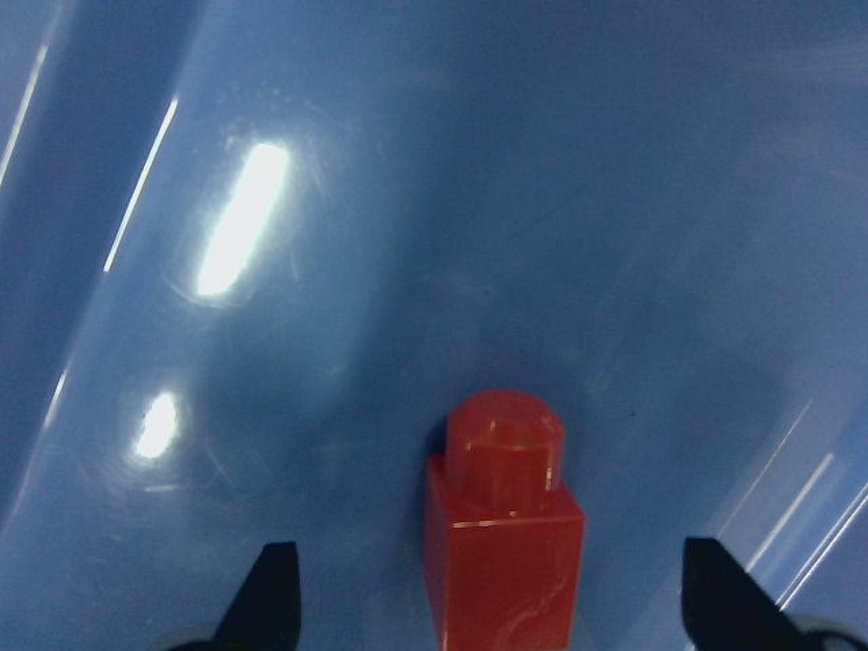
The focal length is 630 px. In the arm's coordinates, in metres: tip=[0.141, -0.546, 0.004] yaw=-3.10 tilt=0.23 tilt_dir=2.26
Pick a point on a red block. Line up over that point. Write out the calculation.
Red block: pixel (503, 541)
Going straight down, the gripper lands at: (486, 553)
Offset right in the picture ≈ 0.001 m
Offset up in the picture ≈ 0.014 m
Picture right, in the arm's axes = (cos(yaw), sin(yaw)) = (cos(-3.10), sin(-3.10)) = (-0.999, -0.042)
Picture up, in the arm's axes = (-sin(yaw), cos(yaw)) = (0.042, -0.999)
Move = offset right × picture right + offset up × picture up = 0.001 × (-0.999, -0.042) + 0.014 × (0.042, -0.999) = (0.000, -0.014) m
Target = tip + move = (0.141, -0.546) + (0.000, -0.014) = (0.141, -0.560) m
Distance to move = √(0.000² + (-0.014)²) = 0.014 m
Lined up before moving (within 0.02 m)? 0.014 < 0.02, so yes
